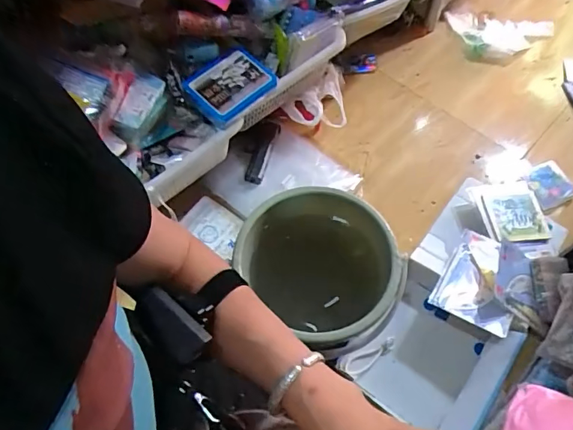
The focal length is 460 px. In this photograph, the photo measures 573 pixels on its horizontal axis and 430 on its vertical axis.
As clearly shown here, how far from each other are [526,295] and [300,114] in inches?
22.90

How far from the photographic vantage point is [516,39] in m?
1.29

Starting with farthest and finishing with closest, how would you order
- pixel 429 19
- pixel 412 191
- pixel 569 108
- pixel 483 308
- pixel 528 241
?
pixel 429 19, pixel 569 108, pixel 412 191, pixel 528 241, pixel 483 308

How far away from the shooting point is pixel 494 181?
1.01 meters

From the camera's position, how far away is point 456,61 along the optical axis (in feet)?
3.92

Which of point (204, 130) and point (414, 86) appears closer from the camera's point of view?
point (204, 130)

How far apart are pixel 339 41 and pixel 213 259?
67.4cm

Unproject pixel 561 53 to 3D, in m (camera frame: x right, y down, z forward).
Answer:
(0.887, -0.521, 1.467)

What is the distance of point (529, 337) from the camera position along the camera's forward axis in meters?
0.82

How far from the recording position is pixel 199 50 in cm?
81.5

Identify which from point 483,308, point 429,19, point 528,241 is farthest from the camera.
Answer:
point 429,19

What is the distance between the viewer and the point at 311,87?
1.02 metres

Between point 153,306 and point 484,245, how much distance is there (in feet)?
2.41

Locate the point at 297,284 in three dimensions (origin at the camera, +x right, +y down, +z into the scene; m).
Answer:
(0.018, 0.122, 0.801)

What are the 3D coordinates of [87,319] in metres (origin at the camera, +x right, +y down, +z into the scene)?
(-0.158, 0.083, 0.362)

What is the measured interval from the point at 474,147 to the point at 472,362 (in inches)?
19.39

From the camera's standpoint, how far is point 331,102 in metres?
1.10

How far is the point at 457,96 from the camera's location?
1.19 metres

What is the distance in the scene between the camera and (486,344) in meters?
0.82

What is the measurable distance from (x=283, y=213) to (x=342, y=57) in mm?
626

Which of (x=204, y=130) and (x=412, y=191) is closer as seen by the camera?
(x=204, y=130)

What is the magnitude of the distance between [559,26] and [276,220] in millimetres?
1362

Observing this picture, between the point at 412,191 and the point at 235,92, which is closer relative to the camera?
the point at 235,92
